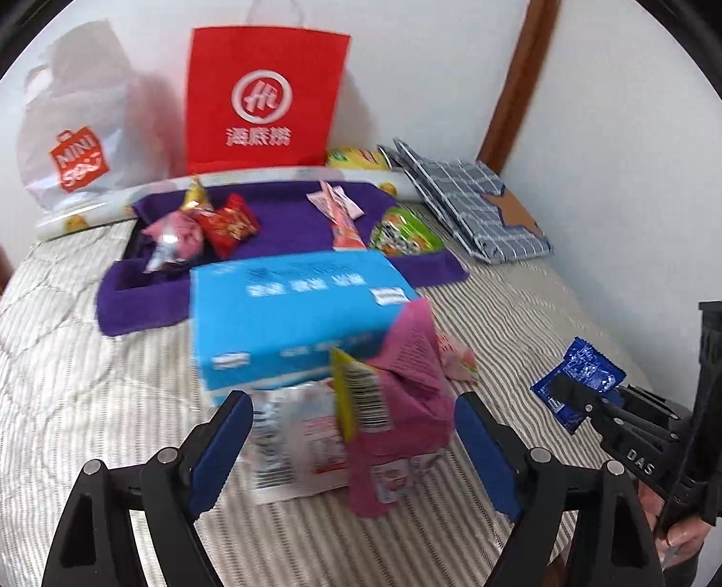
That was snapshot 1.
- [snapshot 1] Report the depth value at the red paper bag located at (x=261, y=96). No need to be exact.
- Approx. 34 centimetres
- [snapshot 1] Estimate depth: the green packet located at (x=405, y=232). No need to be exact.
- Approx. 29 centimetres
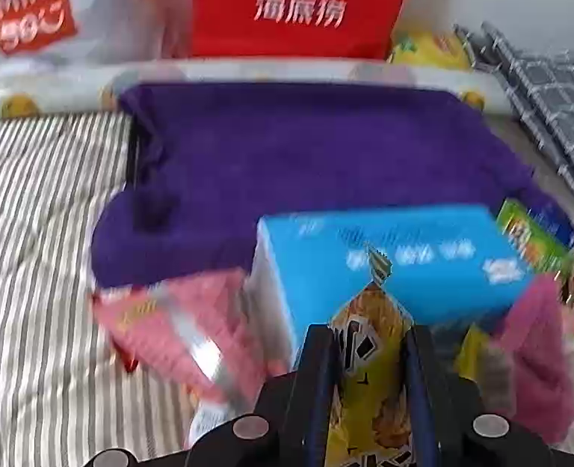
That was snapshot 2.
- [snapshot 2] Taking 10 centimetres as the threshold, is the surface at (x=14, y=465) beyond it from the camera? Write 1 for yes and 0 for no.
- 1
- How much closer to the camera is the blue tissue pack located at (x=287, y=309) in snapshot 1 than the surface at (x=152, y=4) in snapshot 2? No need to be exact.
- 25 centimetres
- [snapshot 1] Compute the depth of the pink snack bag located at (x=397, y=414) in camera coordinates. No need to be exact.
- Approx. 13 centimetres
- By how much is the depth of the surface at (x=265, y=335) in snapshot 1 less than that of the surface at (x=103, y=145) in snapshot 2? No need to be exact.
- 23 centimetres
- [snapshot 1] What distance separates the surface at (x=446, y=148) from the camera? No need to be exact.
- Approx. 64 centimetres
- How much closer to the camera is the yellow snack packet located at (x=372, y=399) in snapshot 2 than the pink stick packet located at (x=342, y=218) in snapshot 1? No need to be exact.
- 23 centimetres
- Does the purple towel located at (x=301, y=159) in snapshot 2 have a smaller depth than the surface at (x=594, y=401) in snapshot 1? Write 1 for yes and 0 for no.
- 0
